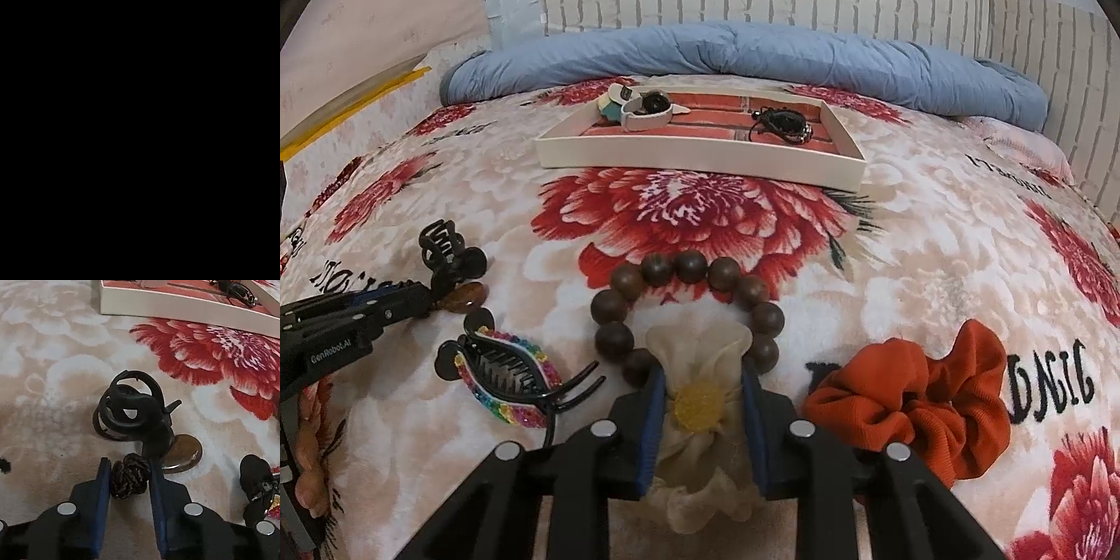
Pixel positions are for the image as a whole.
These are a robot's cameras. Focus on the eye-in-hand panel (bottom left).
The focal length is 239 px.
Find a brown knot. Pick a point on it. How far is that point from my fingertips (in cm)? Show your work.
Where the fingertips would meet: at (128, 467), depth ≈ 13.1 cm
Brown knot: at (130, 475), depth ≈ 11.6 cm
Ahead = object depth - fingertip depth = 11.6 - 13.1 = -1.5 cm
Right of the fingertips ≈ 0.1 cm
Down from the fingertips ≈ 0.0 cm
Distance = √(ahead² + right² + down²) = √((-1.5)² + 0.1² + 0.0²) = 1.5 cm
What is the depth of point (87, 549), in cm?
6.4
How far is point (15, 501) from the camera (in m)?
0.113
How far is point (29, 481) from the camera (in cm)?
12.2
